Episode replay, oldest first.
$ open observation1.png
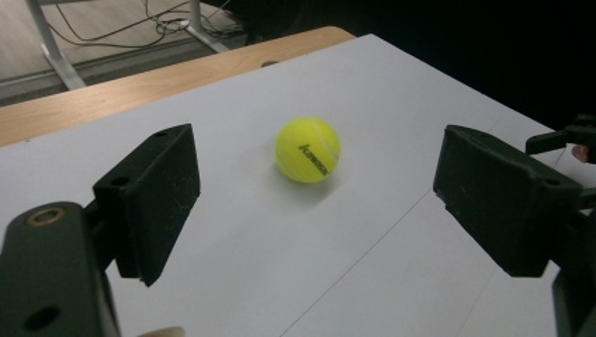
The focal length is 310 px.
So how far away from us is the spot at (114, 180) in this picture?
Roughly 7.0 cm.
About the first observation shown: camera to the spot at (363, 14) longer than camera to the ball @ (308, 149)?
yes
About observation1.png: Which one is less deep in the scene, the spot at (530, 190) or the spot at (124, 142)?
The spot at (530, 190) is in front.
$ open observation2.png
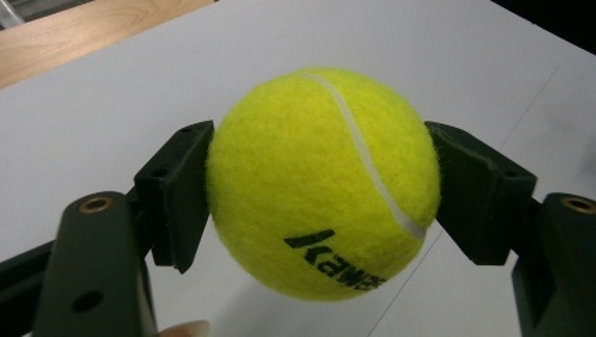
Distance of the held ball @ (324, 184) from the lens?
Depth: 7.3 cm.
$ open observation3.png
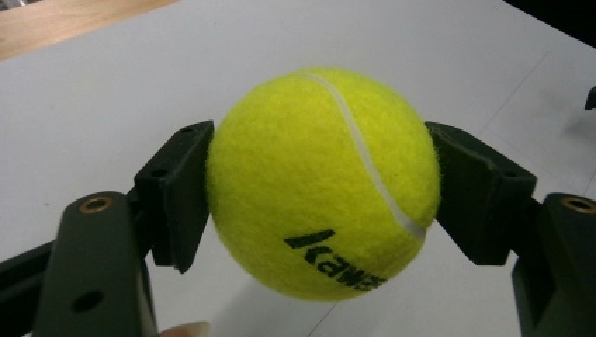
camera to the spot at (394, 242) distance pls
Roughly 7.7 cm from the viewpoint.
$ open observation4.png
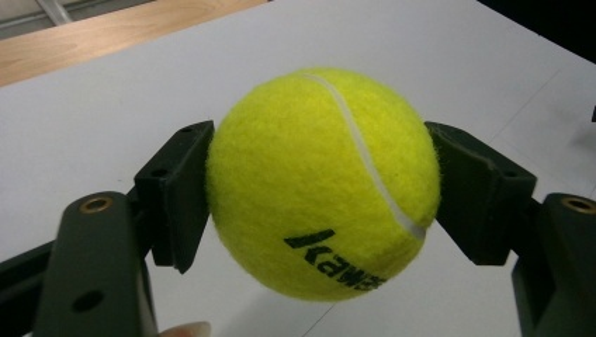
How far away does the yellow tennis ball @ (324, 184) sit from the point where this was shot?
That's 7.3 cm.
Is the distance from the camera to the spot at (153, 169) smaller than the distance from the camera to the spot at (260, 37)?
yes
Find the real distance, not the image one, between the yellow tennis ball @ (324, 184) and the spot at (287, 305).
Around 14.2 cm, point to point.
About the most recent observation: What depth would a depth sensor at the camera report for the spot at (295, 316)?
Close to 18.5 cm.
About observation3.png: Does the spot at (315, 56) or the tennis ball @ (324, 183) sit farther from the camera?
The spot at (315, 56), I'd say.
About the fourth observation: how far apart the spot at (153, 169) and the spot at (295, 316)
About 14.4 cm.
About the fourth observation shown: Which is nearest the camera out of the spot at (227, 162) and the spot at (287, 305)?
The spot at (227, 162).
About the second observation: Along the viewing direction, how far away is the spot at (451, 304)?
18.7 cm or so.
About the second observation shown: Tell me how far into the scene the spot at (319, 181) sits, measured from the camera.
7.3 cm from the camera.
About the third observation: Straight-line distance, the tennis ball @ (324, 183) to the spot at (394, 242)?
roughly 2.4 cm
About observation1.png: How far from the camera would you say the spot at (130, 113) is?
It's 35.8 cm away.
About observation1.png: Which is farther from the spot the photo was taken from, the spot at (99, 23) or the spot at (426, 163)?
I think the spot at (99, 23).
